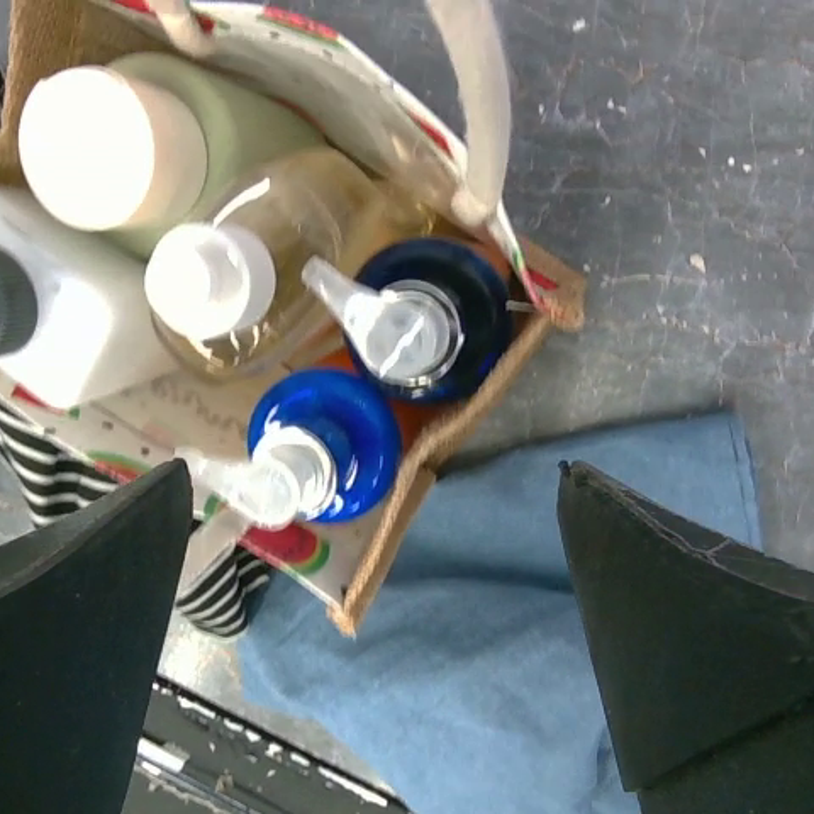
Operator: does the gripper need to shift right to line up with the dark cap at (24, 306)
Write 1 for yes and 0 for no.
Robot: 0
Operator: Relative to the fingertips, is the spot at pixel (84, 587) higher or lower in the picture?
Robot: Lower
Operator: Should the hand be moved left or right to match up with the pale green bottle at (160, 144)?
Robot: Left
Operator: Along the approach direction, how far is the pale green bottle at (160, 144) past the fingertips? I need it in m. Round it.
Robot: ~0.11 m
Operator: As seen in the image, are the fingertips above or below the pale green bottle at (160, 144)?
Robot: Below
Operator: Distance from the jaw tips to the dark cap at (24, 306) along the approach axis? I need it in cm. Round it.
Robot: ~7 cm
